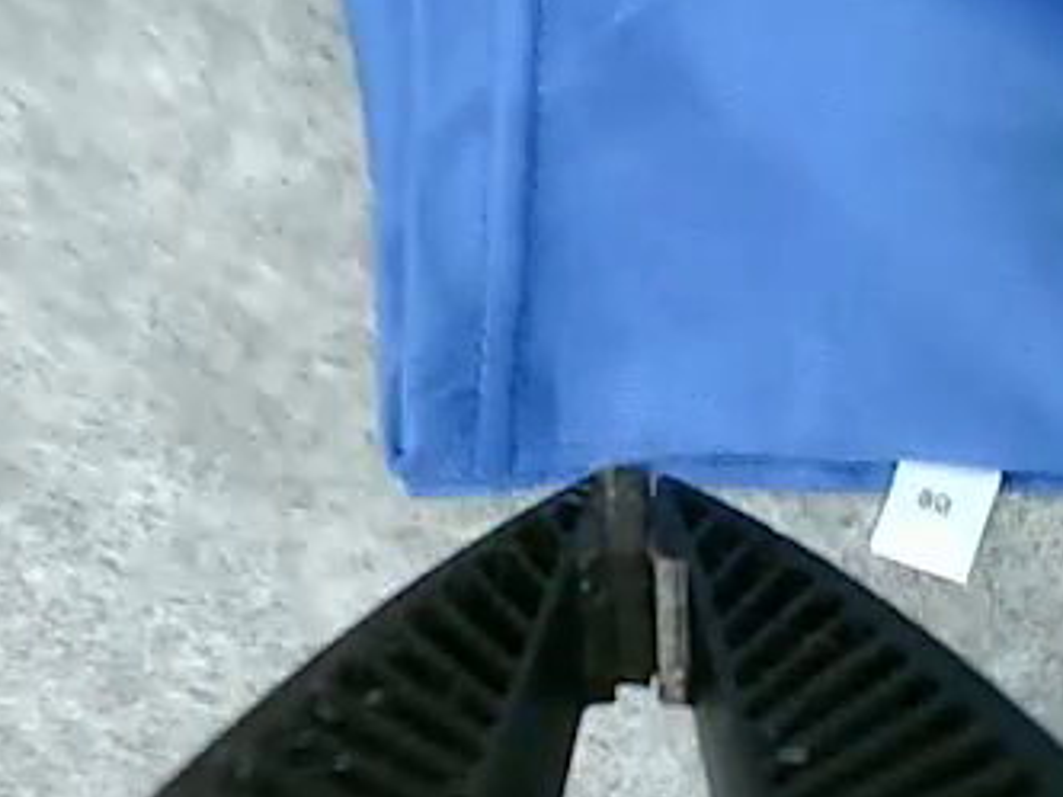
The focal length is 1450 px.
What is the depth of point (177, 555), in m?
0.224
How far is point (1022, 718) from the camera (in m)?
0.096
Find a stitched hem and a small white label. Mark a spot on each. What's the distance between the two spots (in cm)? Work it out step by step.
Stitched hem: pixel (437, 4), depth ≈ 19.6 cm
Small white label: pixel (936, 516), depth ≈ 21.5 cm
Gap in the image plane ≈ 10.0 cm
Depth gap = 21.5 - 19.6 = 1.9 cm
Distance = √(gap in the image plane² + depth gap²) = √(10.0² + 1.9²) = 10.2 cm
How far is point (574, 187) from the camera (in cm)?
20.3
